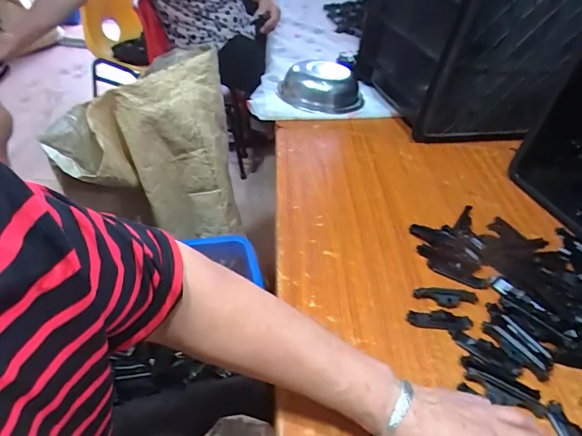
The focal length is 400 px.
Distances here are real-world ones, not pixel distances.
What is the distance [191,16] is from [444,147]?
80.1cm

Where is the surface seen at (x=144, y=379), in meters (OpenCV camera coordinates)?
(-0.245, 0.271, 0.665)

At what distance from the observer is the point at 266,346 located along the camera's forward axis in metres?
0.320

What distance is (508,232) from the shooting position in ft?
1.953

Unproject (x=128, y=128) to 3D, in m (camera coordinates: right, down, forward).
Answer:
(-0.300, -0.164, 0.734)

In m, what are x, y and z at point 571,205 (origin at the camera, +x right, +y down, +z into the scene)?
(0.453, -0.021, 0.642)

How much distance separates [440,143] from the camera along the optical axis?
2.590 ft

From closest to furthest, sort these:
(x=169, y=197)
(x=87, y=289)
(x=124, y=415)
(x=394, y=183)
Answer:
(x=87, y=289) < (x=124, y=415) < (x=394, y=183) < (x=169, y=197)

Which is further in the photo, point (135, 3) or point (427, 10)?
point (135, 3)

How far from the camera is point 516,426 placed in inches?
13.33

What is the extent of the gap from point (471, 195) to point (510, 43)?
0.849 ft

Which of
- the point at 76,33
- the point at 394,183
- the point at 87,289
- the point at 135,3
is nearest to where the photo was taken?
the point at 87,289

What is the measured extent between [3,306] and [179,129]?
62.7 cm

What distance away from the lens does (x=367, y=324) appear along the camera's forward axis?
0.468 m

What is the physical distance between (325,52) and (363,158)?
48.8 cm

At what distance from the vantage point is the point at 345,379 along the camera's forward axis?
33.2 cm

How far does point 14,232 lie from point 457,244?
1.736ft

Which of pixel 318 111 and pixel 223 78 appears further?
pixel 223 78

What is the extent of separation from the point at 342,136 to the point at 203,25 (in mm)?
657

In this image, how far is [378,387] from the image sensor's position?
0.338 meters

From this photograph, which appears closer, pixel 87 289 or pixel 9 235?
pixel 9 235

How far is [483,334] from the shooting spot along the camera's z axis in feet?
1.541

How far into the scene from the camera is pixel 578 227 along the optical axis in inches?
24.39
